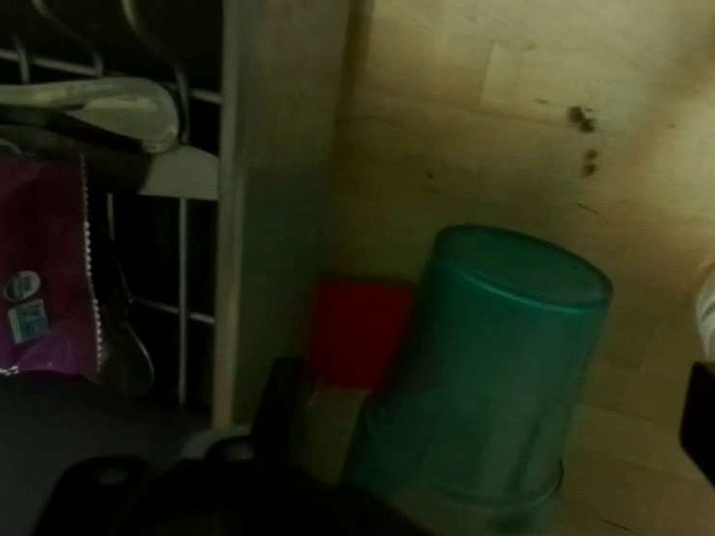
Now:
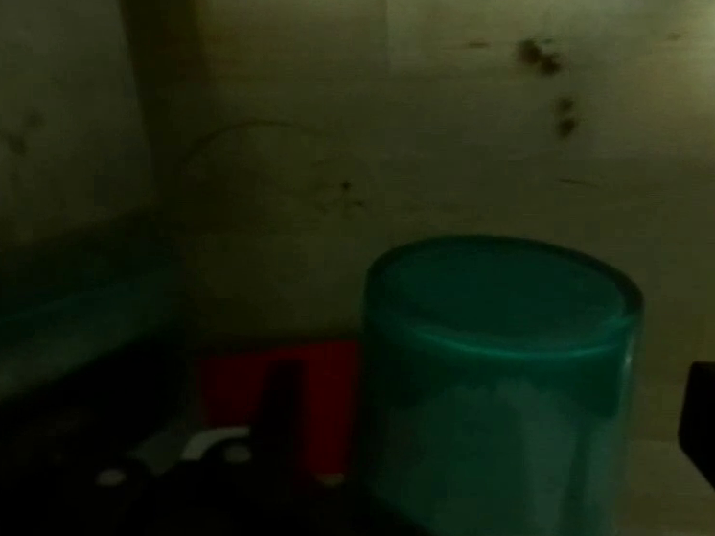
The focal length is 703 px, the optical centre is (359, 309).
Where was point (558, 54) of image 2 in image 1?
[594, 120]
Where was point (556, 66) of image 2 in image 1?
[591, 128]
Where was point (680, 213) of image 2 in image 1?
[652, 245]
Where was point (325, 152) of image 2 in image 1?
[421, 150]
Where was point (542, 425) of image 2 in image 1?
[530, 352]
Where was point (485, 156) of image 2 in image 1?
[530, 177]
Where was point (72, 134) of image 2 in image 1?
[312, 105]
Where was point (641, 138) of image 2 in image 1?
[636, 188]
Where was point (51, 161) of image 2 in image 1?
[302, 117]
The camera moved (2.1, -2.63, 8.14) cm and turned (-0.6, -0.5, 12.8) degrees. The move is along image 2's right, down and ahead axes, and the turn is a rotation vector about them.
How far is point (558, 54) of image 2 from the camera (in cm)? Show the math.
In image 1: (594, 120)
Lens distortion: small
Corrected for the turn = (594, 120) rotated by (0.6, 0.5, -12.8) degrees = (553, 63)
Disparity in y = 63 - 54 = 9 px, too small to triangulate
Estimated depth ≈ 16.9 cm
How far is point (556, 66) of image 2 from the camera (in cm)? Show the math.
In image 1: (591, 128)
Lens distortion: small
Corrected for the turn = (591, 128) rotated by (0.6, 0.5, -12.8) degrees = (551, 72)
Disparity in y = 72 - 66 = 6 px, too small to triangulate
Estimated depth ≈ 17.0 cm
